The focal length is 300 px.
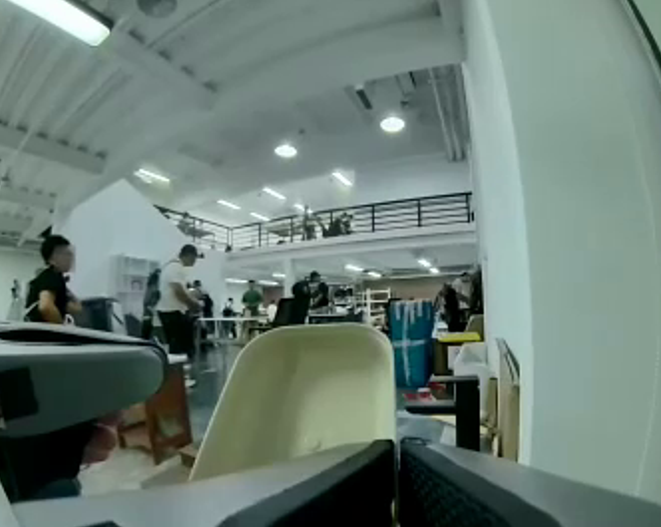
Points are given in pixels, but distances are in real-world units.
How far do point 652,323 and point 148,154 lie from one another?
3605mm

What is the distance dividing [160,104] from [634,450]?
321.9 cm

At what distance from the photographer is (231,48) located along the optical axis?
75.29 inches

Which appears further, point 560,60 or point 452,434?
point 452,434

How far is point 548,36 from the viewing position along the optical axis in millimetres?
307

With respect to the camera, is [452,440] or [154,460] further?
[154,460]

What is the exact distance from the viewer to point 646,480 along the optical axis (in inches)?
7.10

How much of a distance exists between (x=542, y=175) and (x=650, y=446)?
369mm

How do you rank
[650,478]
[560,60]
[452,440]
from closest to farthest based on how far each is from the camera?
1. [650,478]
2. [560,60]
3. [452,440]

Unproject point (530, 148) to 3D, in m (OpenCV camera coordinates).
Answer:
(0.242, -0.151, 0.308)

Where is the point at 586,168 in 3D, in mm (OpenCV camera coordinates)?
(302, -125, 272)

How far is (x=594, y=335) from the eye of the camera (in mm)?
247

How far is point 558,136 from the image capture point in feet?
0.959

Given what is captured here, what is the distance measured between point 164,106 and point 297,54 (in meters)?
1.241

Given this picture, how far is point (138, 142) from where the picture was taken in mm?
2703

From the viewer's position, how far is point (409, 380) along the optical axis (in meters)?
2.909

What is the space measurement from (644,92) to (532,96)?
167mm

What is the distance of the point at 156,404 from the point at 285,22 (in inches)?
108.43

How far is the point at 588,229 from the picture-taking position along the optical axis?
0.265 metres

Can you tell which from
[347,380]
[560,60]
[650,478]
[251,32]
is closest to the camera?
[347,380]

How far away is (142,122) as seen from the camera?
8.391 ft

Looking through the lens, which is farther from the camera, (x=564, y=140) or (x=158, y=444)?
(x=158, y=444)

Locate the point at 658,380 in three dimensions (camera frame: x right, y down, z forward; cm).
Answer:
(36.9, 13.5, 19.9)
